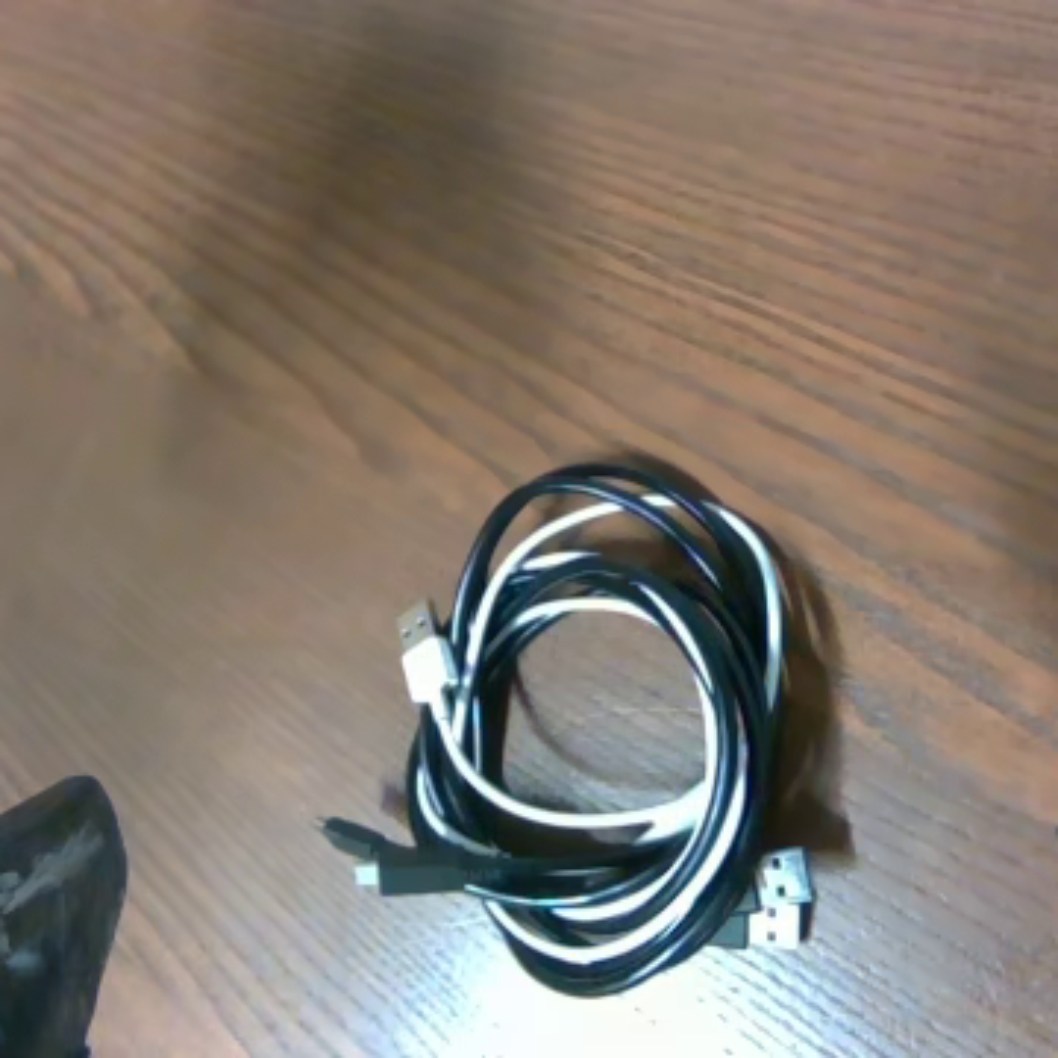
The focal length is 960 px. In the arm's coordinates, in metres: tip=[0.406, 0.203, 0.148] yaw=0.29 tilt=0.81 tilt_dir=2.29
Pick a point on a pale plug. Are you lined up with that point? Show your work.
Pale plug: at (783, 897)
Going straight down, the gripper lands at: (831, 838)
Offset right in the picture ≈ -0.009 m
Offset up in the picture ≈ -0.013 m
Picture right, in the arm's axes = (cos(yaw), sin(yaw)) = (cos(0.29), sin(0.29)) = (0.958, 0.286)
Picture up, in the arm's axes = (-sin(yaw), cos(yaw)) = (-0.286, 0.958)
Move = offset right × picture right + offset up × picture up = -0.009 × (0.958, 0.286) + (-0.013) × (-0.286, 0.958) = (-0.005, -0.015) m
New position = tip + move = (0.406, 0.203) + (-0.005, -0.015) = (0.401, 0.188) m
Distance to move = √((-0.005)² + (-0.015)²) = 0.016 m
Lined up (within 0.02 m)? 0.016 < 0.02, so yes
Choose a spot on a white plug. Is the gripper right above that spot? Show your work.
White plug: at (421, 648)
Going straight down, the gripper lands at: (831, 838)
Offset right in the picture ≈ -0.101 m
Offset up in the picture ≈ 0.049 m
Picture right, in the arm's axes = (cos(yaw), sin(yaw)) = (cos(0.29), sin(0.29)) = (0.958, 0.286)
Picture up, in the arm's axes = (-sin(yaw), cos(yaw)) = (-0.286, 0.958)
Move = offset right × picture right + offset up × picture up = -0.101 × (0.958, 0.286) + 0.049 × (-0.286, 0.958) = (-0.111, 0.018) m
New position = tip + move = (0.406, 0.203) + (-0.111, 0.018) = (0.295, 0.221) m
Distance to move = √((-0.111)² + 0.018²) = 0.112 m
Lined up (within 0.02 m)? 0.112 ≥ 0.02, so no
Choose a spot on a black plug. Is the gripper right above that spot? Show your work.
Black plug: at (362, 847)
Going straight down, the gripper lands at: (831, 838)
Offset right in the picture ≈ -0.117 m
Offset up in the picture ≈ -0.004 m
Picture right, in the arm's axes = (cos(yaw), sin(yaw)) = (cos(0.29), sin(0.29)) = (0.958, 0.286)
Picture up, in the arm's axes = (-sin(yaw), cos(yaw)) = (-0.286, 0.958)
Move = offset right × picture right + offset up × picture up = -0.117 × (0.958, 0.286) + (-0.004) × (-0.286, 0.958) = (-0.111, -0.037) m
New position = tip + move = (0.406, 0.203) + (-0.111, -0.037) = (0.295, 0.166) m
Distance to move = √((-0.111)² + (-0.037)²) = 0.117 m
Lined up (within 0.02 m)? 0.117 ≥ 0.02, so no
